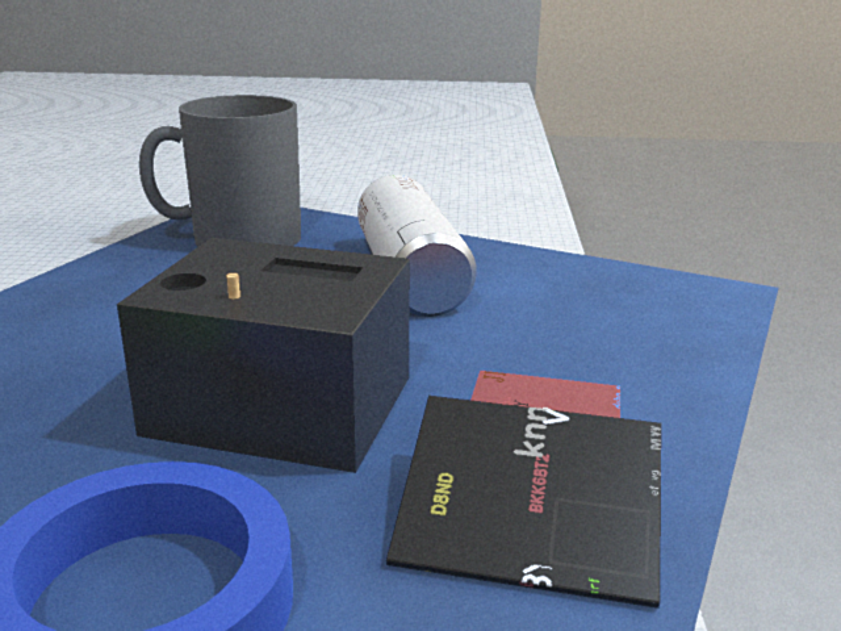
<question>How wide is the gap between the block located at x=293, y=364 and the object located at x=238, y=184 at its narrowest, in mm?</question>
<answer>145</answer>
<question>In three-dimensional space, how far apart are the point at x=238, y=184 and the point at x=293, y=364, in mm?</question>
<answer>259</answer>
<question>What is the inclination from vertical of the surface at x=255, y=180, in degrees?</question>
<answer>1</answer>
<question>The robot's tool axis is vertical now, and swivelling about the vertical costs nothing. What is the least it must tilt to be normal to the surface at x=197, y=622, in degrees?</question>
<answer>0</answer>
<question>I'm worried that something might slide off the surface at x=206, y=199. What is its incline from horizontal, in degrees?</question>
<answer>89</answer>
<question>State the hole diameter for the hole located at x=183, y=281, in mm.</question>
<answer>20</answer>
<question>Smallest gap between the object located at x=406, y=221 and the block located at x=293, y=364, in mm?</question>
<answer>63</answer>
